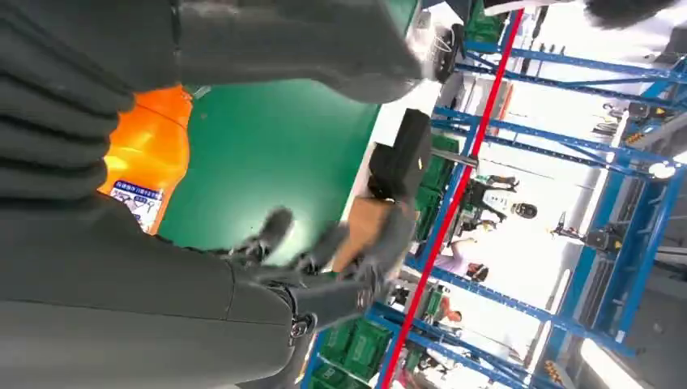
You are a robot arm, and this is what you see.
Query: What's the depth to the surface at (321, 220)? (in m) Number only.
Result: 0.784
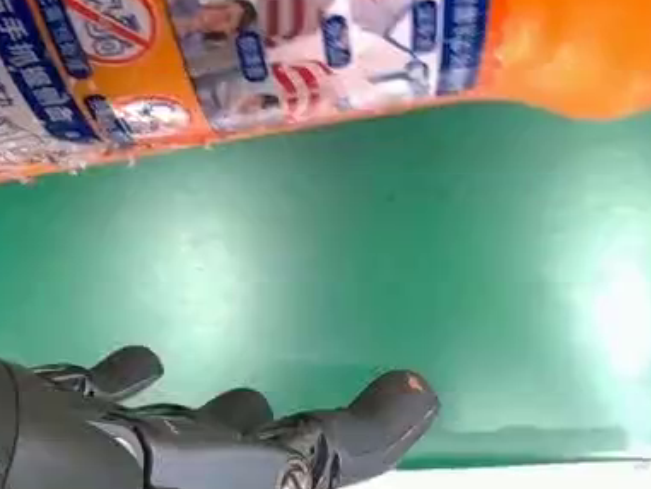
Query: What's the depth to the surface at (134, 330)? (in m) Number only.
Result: 0.401
